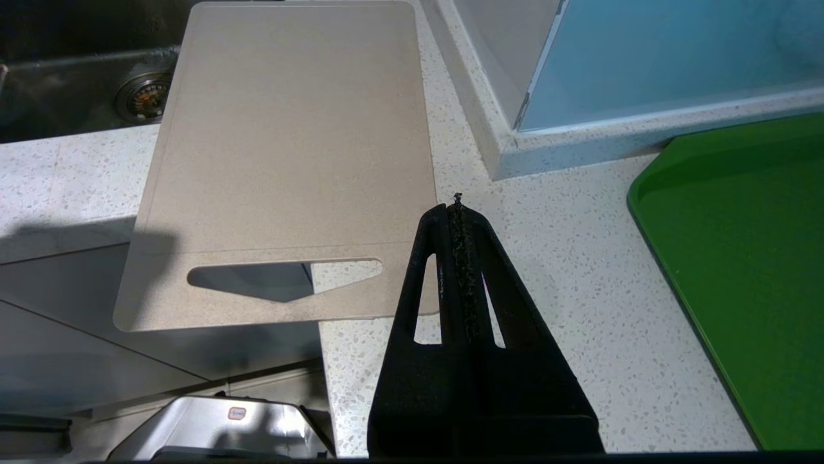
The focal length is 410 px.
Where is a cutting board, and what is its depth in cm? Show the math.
Pixel: (290, 142)
Edges: (150, 168), (432, 163)
Size in pixels = √((432 - 150)² + (168 - 163)²) = 282 px
True size ≈ 25.6 cm
Depth = focal length · true size / size in pixels = 410 · 25.6 / 282 = 37.2 cm
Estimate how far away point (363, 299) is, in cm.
32.5
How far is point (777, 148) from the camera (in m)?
0.41
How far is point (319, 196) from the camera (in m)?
0.36
